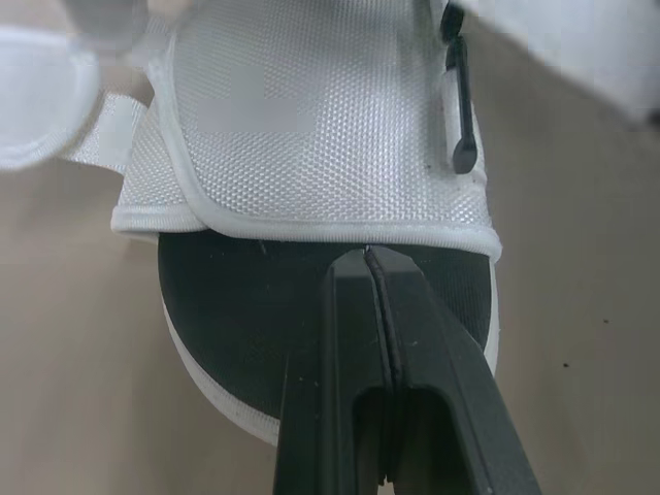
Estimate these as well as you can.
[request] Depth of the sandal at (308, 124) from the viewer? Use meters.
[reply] About 0.11 meters.
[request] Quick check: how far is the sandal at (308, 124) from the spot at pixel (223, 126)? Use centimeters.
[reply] Best guess: 2 centimeters.
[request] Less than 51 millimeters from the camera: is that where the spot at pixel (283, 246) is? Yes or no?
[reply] no
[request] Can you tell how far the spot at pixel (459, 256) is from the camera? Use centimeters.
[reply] Around 10 centimeters.
